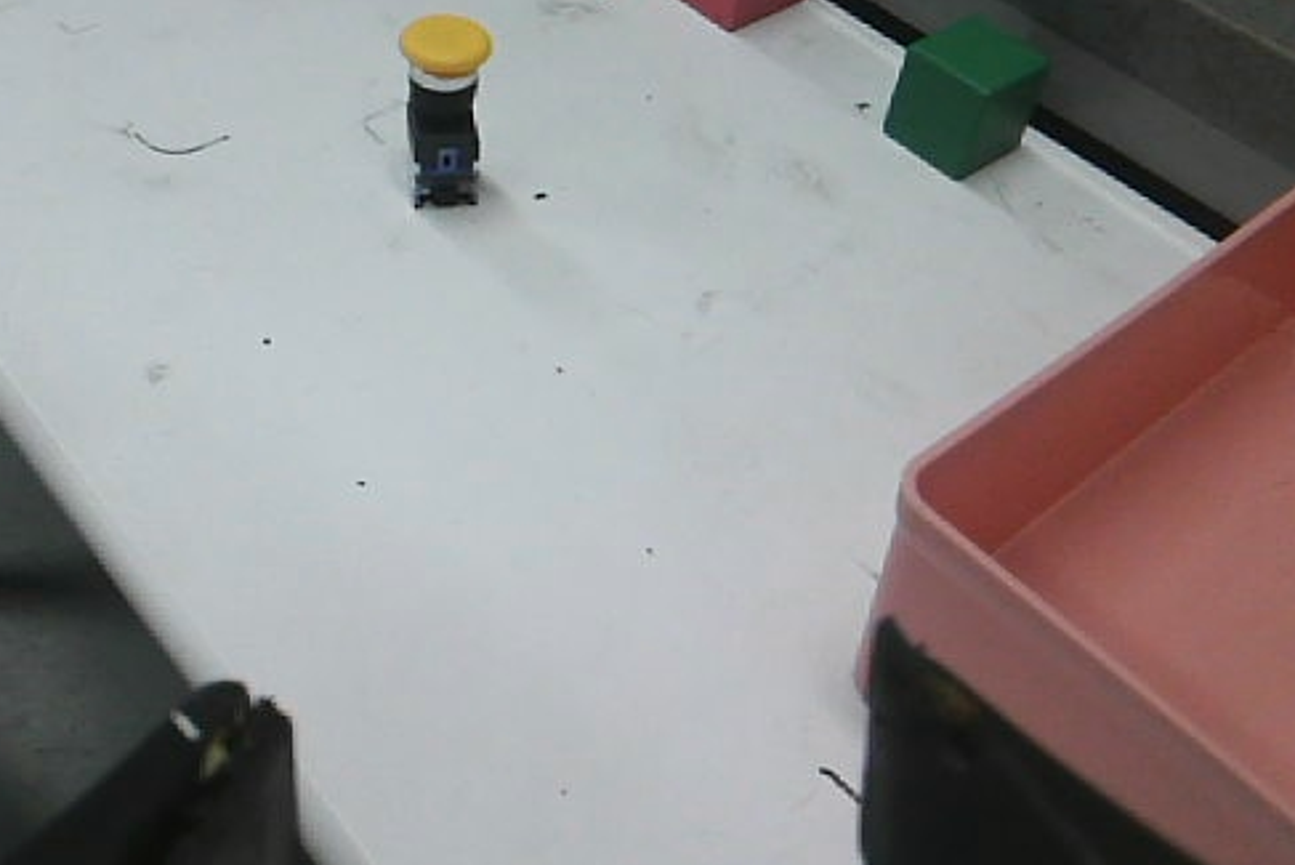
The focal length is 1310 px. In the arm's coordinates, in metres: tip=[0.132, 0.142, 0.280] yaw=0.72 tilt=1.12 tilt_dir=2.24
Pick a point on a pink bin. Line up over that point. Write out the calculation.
Pink bin: at (1147, 557)
Spot straight below the gripper: below the picture
Offset right in the picture ≈ 0.237 m
Offset up in the picture ≈ 0.234 m
Picture right, in the arm's axes = (cos(yaw), sin(yaw)) = (cos(0.72), sin(0.72)) = (0.752, 0.659)
Picture up, in the arm's axes = (-sin(yaw), cos(yaw)) = (-0.659, 0.752)
Move = offset right * picture right + offset up * picture up = 0.237 * (0.752, 0.659) + 0.234 * (-0.659, 0.752) = (0.024, 0.332) m
Goal = tip + move = (0.132, 0.142) + (0.024, 0.332) = (0.156, 0.474) m
Distance to move = sqrt(0.024^2 + 0.332^2) = 0.333 m
Already lined up (within 0.02 m)? 0.333 >= 0.02, so no
